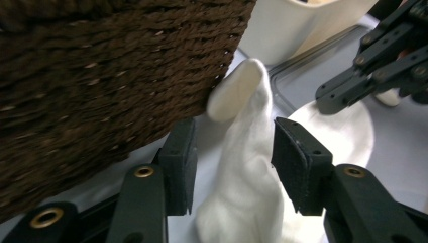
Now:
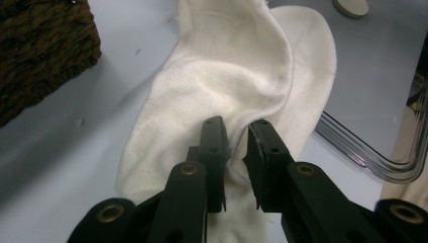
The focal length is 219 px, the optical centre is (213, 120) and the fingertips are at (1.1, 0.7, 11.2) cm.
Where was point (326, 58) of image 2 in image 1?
[366, 137]
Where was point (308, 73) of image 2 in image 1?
[351, 146]
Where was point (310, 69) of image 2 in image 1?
[352, 143]
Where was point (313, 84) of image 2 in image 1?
[354, 153]
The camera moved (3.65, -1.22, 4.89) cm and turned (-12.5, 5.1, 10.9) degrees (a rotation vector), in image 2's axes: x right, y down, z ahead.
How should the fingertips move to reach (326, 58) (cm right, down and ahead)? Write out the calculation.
In image 1: (366, 137)
Lens distortion: small, but the point shifts too little to triangulate reliably
Depth by eye ≈ 12.6 cm
Right of the camera = (x − centre x) × depth ÷ focal length = (326 − 213) × 12.6 ÷ 219 = 6.5 cm
Down from the camera = (y − centre y) × depth ÷ focal length = (58 − 120) × 12.6 ÷ 219 = -3.6 cm
From the fingertips = (right, down, depth) − fingertips = (6.5, -3.6, 12.6) − (1.1, 0.7, 11.2) = (5.4, -4.3, 1.4) cm
Between the fingers? no
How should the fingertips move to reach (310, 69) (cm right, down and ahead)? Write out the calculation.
In image 1: (352, 143)
Lens distortion: small, but the point shifts too little to triangulate reliably
Depth by eye ≈ 12.1 cm
Right of the camera = (x − centre x) × depth ÷ focal length = (310 − 213) × 12.1 ÷ 219 = 5.4 cm
Down from the camera = (y − centre y) × depth ÷ focal length = (69 − 120) × 12.1 ÷ 219 = -2.8 cm
From the fingertips = (right, down, depth) − fingertips = (5.4, -2.8, 12.1) − (1.1, 0.7, 11.2) = (4.3, -3.5, 0.9) cm
Between the fingers? no
